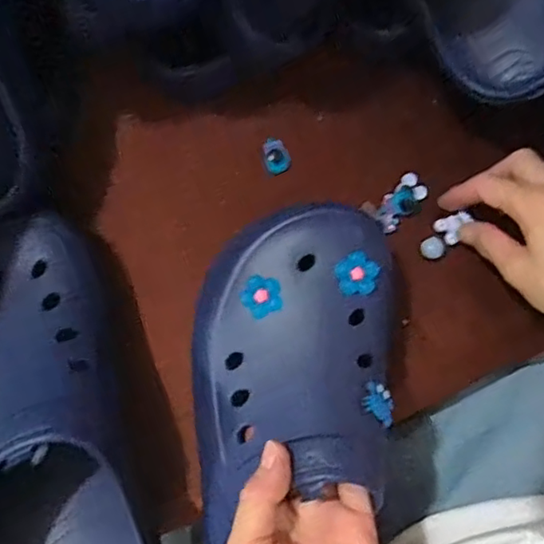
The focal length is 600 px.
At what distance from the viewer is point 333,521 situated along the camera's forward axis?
1.009 ft

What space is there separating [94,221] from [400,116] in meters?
0.241

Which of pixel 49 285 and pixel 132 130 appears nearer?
pixel 49 285

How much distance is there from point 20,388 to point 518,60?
1.185ft

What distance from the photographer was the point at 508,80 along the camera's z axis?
15.21 inches

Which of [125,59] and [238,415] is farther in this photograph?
[125,59]

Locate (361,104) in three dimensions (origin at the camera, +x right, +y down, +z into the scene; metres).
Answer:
(0.068, -0.127, 0.457)

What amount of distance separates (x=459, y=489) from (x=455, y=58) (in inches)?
12.80

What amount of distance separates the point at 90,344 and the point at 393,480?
26.1 cm

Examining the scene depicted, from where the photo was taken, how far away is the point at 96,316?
0.376 metres

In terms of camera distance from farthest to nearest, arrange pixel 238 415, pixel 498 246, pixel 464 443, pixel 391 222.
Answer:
pixel 464 443 → pixel 391 222 → pixel 498 246 → pixel 238 415

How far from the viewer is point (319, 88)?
0.459 meters

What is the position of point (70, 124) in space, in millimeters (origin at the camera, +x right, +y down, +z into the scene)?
(-142, -104, 425)

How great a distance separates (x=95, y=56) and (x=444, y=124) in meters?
0.256

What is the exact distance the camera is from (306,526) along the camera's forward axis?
1.025 feet

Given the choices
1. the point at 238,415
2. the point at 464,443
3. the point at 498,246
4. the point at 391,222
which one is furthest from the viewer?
the point at 464,443

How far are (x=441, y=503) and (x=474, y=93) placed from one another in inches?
12.19

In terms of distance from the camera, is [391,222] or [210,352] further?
[391,222]

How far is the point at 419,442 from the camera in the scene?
48.5 cm

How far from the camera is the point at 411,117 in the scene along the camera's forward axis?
450mm

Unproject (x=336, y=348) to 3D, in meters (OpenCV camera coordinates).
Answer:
(0.036, 0.043, 0.339)

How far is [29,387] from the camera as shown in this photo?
1.121ft

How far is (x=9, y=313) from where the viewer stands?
36.3 cm
